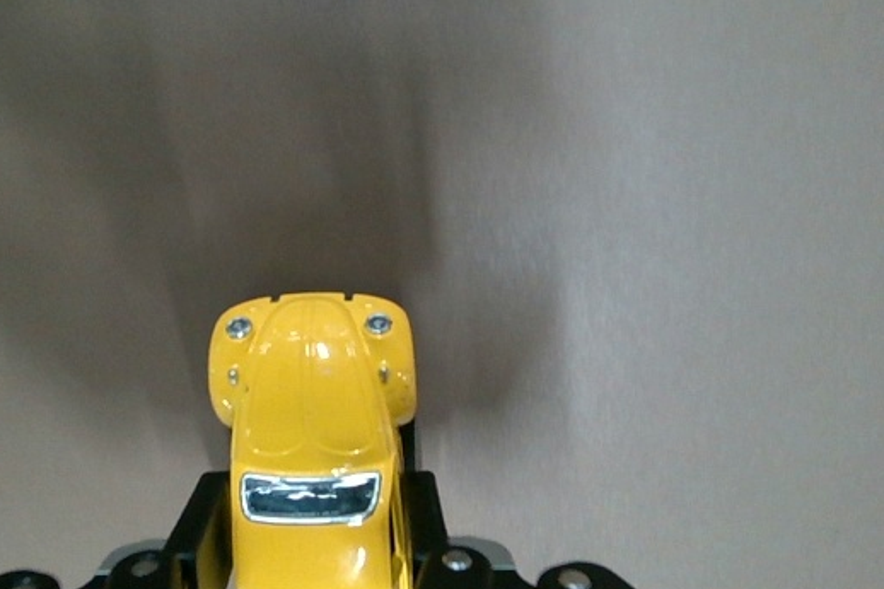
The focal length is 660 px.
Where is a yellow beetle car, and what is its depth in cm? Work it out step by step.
Location: (311, 369)
Opposite edges: (231, 481), (398, 481)
Size in the image = 398 - 231 = 167 px
True size ~ 3.5 cm
Distance from the camera = focal length * true size / size in the image = 660 * 3.5 / 167 = 13.8 cm
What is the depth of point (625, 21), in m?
0.139
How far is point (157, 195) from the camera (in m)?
0.156
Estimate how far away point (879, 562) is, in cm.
16.1
